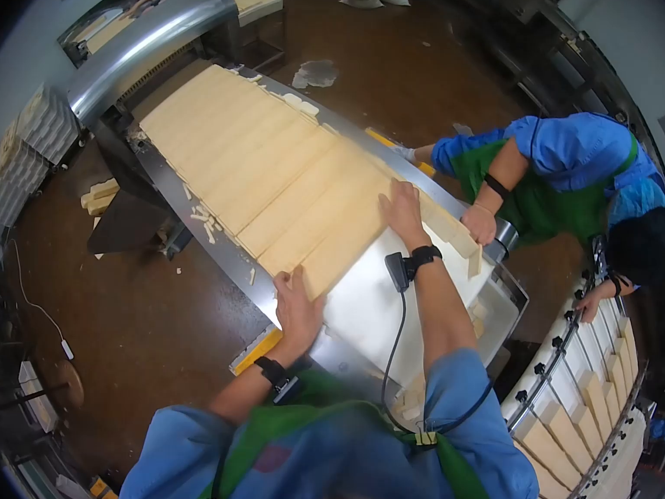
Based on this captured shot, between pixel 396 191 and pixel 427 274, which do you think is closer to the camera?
pixel 427 274

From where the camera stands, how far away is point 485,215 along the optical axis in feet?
1.95

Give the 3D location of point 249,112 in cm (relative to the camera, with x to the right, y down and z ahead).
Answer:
(-25.7, -41.3, 70.2)

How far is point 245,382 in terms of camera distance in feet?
1.26

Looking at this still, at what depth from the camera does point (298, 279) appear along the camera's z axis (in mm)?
521

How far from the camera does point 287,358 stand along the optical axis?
44.5cm

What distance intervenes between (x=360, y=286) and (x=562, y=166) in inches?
23.74

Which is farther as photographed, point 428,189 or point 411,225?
point 428,189

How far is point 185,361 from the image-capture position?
4.683ft

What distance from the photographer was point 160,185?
736 millimetres

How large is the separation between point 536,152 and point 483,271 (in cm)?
34.5

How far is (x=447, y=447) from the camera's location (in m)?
0.20

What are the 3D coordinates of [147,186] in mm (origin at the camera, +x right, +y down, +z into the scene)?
(-871, -295, 1001)

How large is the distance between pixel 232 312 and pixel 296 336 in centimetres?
118.5

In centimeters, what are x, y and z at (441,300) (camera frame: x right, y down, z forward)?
(16.6, 7.8, 37.9)

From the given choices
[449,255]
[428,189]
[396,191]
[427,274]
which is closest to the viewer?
[427,274]

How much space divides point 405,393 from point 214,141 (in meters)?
0.84

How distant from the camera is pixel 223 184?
634 mm

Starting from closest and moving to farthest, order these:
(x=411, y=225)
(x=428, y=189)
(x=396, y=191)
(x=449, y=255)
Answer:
(x=411, y=225) < (x=396, y=191) < (x=449, y=255) < (x=428, y=189)

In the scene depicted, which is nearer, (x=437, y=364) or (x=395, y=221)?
(x=437, y=364)

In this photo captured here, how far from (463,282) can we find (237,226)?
57.6 centimetres

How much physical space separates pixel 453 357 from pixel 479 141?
38.15 inches

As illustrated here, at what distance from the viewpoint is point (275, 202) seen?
614 millimetres
